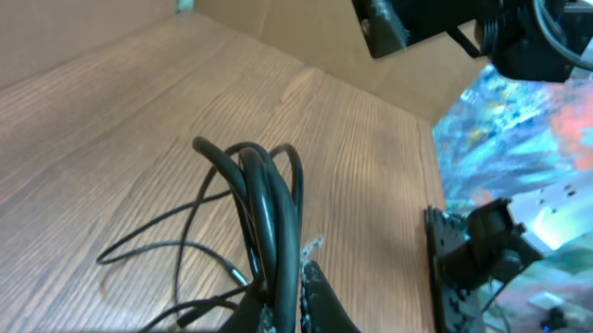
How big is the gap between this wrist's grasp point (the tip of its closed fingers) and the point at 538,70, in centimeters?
26.2

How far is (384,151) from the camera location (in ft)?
2.333

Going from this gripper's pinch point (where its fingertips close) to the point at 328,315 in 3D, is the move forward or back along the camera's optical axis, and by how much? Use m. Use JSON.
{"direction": "back", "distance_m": 0.035}

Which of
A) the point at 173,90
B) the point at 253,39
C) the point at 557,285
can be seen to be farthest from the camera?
the point at 557,285

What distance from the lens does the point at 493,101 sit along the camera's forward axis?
84.6 cm

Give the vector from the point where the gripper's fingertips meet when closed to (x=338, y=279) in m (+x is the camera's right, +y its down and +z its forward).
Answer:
(0.061, 0.130, 0.341)

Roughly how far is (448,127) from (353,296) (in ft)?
2.319

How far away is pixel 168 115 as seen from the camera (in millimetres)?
544

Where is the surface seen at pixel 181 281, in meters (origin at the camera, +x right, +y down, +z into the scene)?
(-0.139, 0.138, 0.359)

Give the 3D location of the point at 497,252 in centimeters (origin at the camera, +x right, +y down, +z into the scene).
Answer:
(25.9, 11.1, 38.8)

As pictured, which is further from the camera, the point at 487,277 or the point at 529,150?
the point at 529,150

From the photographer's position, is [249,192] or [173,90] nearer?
[249,192]

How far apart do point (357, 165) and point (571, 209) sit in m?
0.355

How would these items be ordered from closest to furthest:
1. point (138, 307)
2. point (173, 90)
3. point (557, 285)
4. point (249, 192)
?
point (249, 192), point (138, 307), point (173, 90), point (557, 285)

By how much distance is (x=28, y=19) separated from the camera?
452 millimetres

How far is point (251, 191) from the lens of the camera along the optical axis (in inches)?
3.31

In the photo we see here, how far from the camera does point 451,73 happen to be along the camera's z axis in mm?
813

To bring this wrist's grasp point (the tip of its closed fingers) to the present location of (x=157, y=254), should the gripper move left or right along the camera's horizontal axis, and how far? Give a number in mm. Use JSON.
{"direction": "left", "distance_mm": 173}

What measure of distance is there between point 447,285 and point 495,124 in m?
0.631

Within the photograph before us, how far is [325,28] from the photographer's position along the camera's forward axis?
0.816 meters

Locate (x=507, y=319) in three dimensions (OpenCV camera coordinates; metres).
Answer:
(1.028, 0.749, 1.459)

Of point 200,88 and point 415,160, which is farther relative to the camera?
point 415,160

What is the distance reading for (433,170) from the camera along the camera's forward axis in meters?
0.729

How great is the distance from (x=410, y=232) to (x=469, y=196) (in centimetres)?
65.7

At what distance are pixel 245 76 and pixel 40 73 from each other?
1.259 ft

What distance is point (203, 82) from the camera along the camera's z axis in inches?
25.48

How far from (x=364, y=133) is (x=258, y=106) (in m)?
0.267
